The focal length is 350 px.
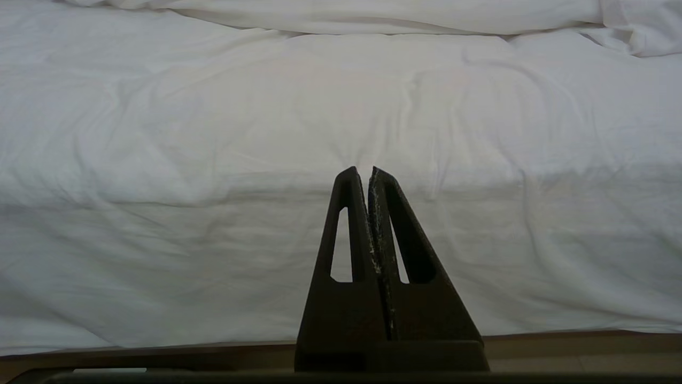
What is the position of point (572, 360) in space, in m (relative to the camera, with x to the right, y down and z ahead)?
(0.471, 0.344, 0.700)

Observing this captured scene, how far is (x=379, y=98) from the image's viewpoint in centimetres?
34.4

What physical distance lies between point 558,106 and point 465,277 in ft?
0.61

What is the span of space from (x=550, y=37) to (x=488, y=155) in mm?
256

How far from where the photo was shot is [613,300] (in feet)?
1.22

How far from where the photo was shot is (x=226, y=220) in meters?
0.32

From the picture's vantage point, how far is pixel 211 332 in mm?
408

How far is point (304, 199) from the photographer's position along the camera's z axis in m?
0.31

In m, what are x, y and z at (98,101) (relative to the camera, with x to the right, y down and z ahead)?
(-0.244, -0.091, 0.347)

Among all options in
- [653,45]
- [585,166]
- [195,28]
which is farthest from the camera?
[195,28]

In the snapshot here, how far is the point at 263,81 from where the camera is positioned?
0.37 meters

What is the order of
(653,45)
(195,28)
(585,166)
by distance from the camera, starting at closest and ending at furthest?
(585,166) → (653,45) → (195,28)

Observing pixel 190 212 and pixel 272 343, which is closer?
pixel 190 212

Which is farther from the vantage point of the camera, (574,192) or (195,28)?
(195,28)

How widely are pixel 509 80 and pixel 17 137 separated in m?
0.47

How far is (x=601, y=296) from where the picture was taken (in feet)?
1.20

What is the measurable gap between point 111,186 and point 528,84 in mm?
403

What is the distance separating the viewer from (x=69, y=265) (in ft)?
1.15

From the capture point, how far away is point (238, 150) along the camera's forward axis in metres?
0.31

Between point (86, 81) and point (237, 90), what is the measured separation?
0.581 ft

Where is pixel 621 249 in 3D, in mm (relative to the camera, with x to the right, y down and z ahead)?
(271, 56, 332)

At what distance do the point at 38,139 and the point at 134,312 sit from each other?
0.20m

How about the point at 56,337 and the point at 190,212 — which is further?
the point at 56,337
